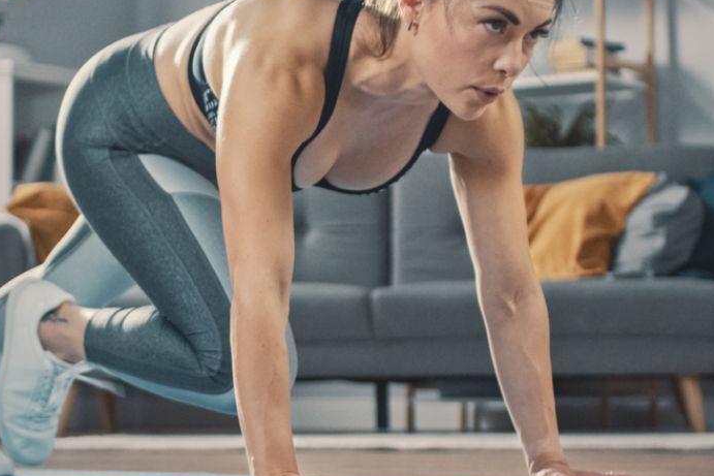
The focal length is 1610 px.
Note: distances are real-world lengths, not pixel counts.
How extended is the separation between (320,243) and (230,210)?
315cm

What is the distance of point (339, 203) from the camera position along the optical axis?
4.91m

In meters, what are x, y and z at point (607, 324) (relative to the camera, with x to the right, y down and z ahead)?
(0.64, 0.22, 4.13)

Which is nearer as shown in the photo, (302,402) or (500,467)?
(500,467)

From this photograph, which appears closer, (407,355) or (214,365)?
(214,365)

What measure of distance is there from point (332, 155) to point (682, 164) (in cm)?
296

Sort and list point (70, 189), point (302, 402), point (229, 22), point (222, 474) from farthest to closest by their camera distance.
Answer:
point (302, 402) → point (222, 474) → point (70, 189) → point (229, 22)

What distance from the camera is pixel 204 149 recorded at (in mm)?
2113

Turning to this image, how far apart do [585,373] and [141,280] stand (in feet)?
7.24

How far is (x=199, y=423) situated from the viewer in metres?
5.88

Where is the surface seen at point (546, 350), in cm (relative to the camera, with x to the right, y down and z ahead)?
(23, 14, 198)

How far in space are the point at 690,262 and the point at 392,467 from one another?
1.73 m

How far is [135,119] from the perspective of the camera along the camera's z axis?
214cm

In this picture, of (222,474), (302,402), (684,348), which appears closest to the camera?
(222,474)

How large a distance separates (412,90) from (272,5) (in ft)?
0.64

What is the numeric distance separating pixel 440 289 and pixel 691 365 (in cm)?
68

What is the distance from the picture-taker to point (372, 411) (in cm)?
574

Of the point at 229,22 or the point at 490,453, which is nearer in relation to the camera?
the point at 229,22

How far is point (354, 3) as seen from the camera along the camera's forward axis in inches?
72.5

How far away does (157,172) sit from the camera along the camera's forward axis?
7.06ft

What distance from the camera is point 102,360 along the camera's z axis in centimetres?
218

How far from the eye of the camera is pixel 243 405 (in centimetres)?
171

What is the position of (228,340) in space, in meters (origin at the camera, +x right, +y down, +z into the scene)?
(-0.17, 0.13, 2.09)
